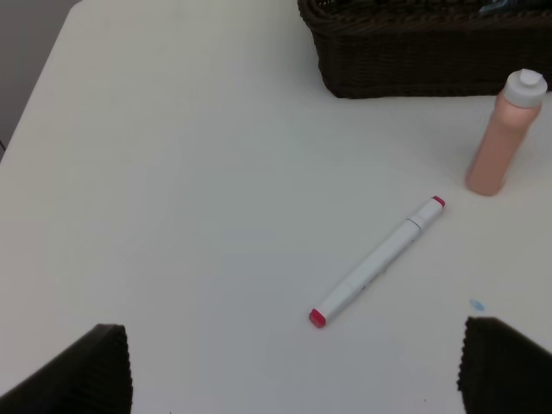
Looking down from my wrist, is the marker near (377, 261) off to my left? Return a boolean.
False
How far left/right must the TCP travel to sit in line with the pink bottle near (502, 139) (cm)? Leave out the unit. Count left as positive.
-15.7
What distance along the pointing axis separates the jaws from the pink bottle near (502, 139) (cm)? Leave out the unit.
26.4
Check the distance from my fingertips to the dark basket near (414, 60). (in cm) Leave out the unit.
38.7
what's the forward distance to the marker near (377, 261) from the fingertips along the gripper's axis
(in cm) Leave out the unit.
23.5
